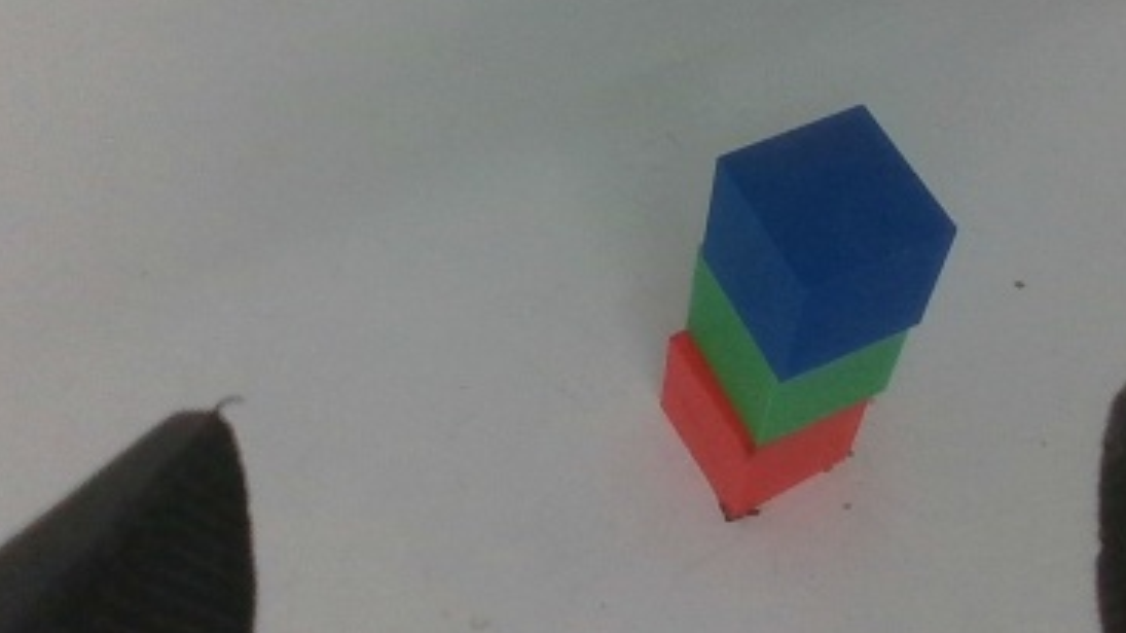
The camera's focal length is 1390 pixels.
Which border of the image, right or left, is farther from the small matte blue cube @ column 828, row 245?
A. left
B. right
A
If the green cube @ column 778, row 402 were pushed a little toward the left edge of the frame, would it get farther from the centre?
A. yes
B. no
B
